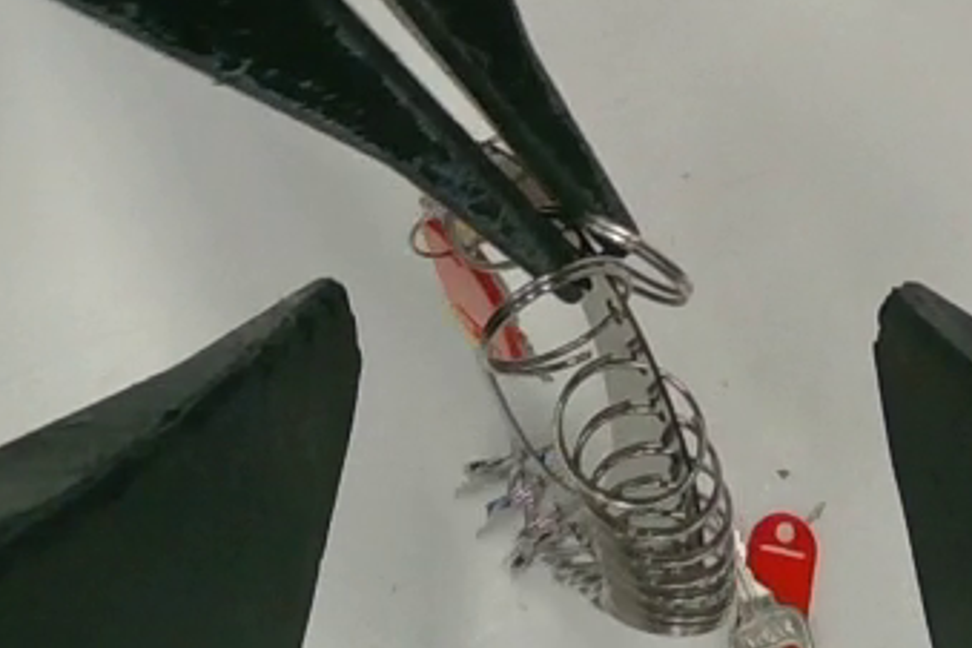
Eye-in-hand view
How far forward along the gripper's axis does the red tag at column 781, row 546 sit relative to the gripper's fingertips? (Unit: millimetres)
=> Roughly 54 mm.
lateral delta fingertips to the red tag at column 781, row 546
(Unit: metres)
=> 0.050 m to the right, approximately.
